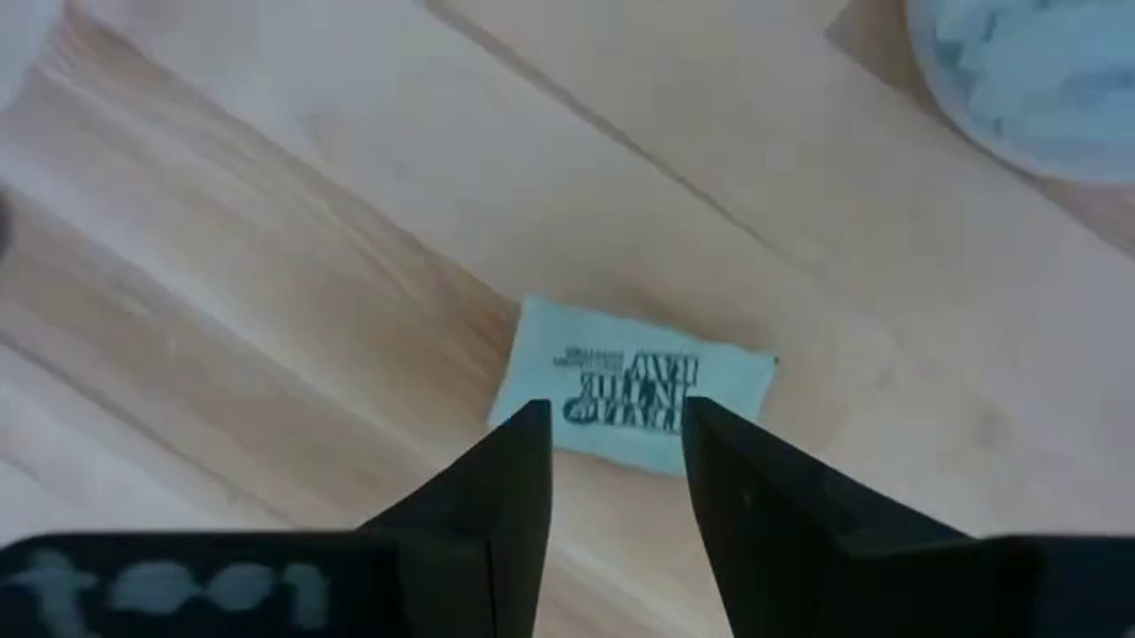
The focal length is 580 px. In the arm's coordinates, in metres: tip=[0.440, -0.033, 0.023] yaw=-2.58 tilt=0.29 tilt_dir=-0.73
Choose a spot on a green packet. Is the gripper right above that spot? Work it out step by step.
Green packet: at (616, 369)
Where the gripper would land: (624, 400)
Error right in the picture ≈ -0.002 m
Error up in the picture ≈ 0.007 m
Picture right, in the arm's axes = (cos(yaw), sin(yaw)) = (cos(-2.58), sin(-2.58)) = (-0.846, -0.533)
Picture up, in the arm's axes = (-sin(yaw), cos(yaw)) = (0.533, -0.846)
Move = error right * picture right + error up * picture up = -0.002 * (-0.846, -0.533) + 0.007 * (0.533, -0.846) = (0.005, -0.005) m
New position = tip + move = (0.440, -0.033) + (0.005, -0.005) = (0.445, -0.038) m
Distance to move = sqrt(0.005^2 + (-0.005)^2) = 0.007 m
Lined up (within 0.02 m)? 0.007 < 0.02, so yes
